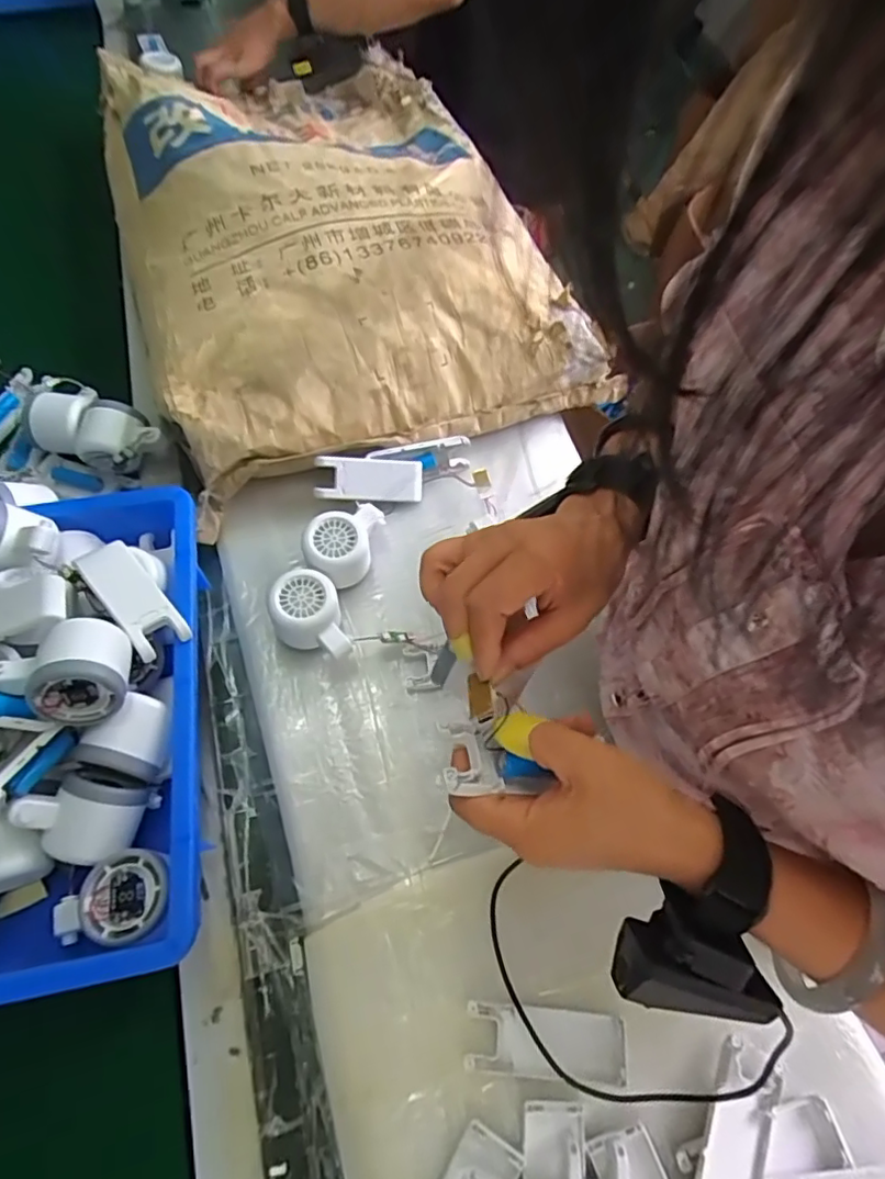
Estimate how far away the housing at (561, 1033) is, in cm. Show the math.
Endpoints: (465, 1058), (627, 1078)
True size ≈ 10.7 cm
Size in the image = √((627 - 465)² + (1078 - 1058)²) = 163 px
Focal length ≈ 620 px
Distance = focal length · true size / size in the image = 620 · 10.7 / 163 = 40.7 cm
